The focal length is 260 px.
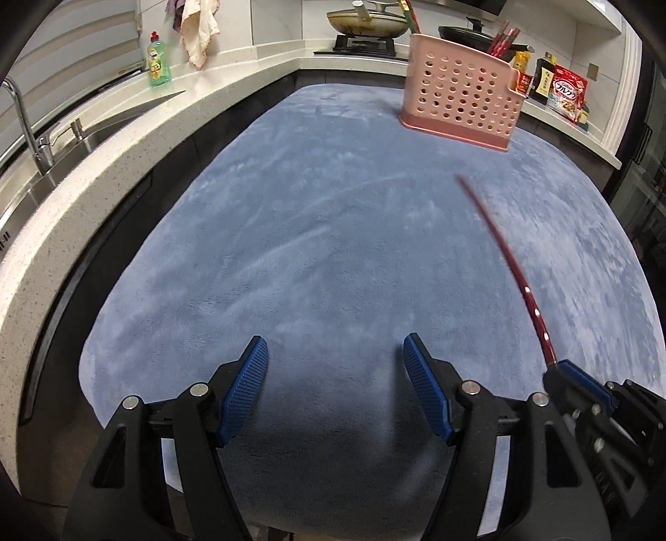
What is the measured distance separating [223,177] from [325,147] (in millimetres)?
114

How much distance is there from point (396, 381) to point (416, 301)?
0.165 feet

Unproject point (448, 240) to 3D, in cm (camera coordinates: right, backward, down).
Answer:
(8.6, -17.8, -2.2)

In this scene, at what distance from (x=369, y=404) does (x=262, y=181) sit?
0.649 feet

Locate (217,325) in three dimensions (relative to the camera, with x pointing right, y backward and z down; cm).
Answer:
(-6.7, -13.4, 3.2)

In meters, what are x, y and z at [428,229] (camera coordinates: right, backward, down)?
(0.072, -0.184, -0.031)

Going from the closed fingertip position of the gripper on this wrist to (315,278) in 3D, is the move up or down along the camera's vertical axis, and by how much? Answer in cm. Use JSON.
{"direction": "up", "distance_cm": 3.0}

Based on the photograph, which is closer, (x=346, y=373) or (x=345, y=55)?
(x=346, y=373)

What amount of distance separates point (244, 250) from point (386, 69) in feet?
2.294

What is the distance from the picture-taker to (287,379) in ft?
0.389

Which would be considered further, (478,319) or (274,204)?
(274,204)

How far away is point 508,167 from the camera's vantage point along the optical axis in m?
0.274

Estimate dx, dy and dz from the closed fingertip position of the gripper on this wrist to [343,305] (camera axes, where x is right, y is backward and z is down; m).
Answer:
(0.006, -0.014, -0.015)

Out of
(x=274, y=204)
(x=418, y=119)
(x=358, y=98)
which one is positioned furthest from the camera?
(x=358, y=98)

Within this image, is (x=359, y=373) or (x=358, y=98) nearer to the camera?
(x=359, y=373)

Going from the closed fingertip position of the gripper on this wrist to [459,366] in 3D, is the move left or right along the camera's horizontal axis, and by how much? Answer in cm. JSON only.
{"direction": "right", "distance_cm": 7.0}

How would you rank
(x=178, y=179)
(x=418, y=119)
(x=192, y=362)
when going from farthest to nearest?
1. (x=418, y=119)
2. (x=178, y=179)
3. (x=192, y=362)

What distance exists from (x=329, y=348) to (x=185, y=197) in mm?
194

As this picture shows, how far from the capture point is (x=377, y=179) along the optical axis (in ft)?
0.724

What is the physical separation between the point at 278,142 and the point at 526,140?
51.7cm

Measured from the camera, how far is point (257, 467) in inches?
3.55

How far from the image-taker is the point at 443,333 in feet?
0.441

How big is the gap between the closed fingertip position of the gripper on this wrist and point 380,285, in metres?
0.044

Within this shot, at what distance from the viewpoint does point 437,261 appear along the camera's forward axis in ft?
0.544

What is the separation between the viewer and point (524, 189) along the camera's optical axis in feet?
0.789

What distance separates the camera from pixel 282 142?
26.7 centimetres

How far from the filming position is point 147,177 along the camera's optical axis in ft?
0.692
